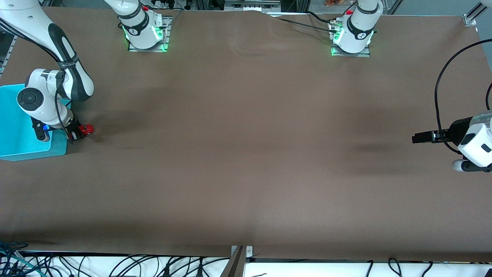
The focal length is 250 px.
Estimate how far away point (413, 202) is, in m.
1.022
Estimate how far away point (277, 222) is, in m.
0.997
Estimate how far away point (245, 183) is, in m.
1.045
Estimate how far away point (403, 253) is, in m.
0.964
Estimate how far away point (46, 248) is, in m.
0.966
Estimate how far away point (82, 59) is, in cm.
124.2
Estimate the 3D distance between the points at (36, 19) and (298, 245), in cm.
110.2
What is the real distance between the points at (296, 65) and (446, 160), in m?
0.774
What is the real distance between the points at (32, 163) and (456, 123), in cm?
150.8
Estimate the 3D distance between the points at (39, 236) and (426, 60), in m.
1.881
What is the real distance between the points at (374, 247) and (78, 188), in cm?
121.2
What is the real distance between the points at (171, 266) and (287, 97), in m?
0.854
